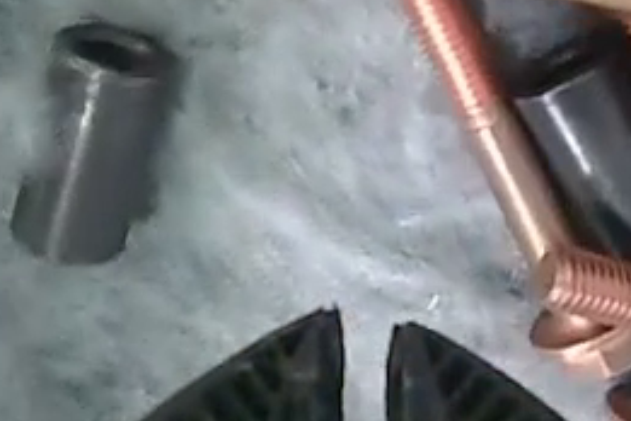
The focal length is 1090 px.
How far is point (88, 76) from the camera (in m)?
0.17
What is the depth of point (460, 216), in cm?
18.5
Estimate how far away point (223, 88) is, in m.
0.18
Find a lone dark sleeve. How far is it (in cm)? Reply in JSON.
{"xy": [88, 136], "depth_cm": 17.4}
